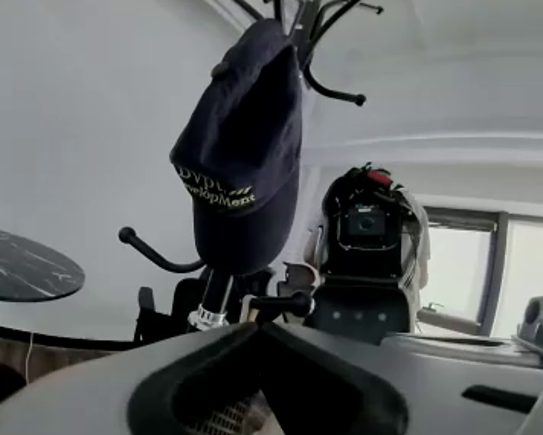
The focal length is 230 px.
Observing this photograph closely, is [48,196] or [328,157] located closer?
[48,196]

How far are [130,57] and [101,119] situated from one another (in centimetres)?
50.6

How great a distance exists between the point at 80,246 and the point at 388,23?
305.2 centimetres

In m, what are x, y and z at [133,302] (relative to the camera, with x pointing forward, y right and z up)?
(1.419, -0.966, -0.614)

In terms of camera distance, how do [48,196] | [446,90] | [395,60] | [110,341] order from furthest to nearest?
1. [395,60]
2. [446,90]
3. [110,341]
4. [48,196]

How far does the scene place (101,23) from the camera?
1021mm

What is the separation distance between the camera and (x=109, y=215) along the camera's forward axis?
1.27m

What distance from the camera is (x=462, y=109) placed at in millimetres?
1474

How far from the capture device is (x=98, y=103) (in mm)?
1132

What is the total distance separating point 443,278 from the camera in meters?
1.64

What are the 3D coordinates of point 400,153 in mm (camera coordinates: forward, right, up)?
(1528, 938, 458)

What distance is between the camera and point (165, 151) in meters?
1.50

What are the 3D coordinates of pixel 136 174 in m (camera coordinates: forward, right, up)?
(1.375, -0.899, 0.283)

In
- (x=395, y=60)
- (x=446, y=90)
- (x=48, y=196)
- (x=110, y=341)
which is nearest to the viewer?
(x=48, y=196)

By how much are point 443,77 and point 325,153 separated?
4.416ft

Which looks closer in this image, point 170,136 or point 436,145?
point 436,145

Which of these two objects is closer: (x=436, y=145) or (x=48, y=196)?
(x=48, y=196)

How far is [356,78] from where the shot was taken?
217.6cm

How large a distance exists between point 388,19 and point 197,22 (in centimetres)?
170.9

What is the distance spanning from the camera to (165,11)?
1317 millimetres

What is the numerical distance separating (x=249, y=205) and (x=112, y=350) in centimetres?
176.3

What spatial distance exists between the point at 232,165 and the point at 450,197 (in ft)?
6.44

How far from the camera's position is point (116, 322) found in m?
1.33
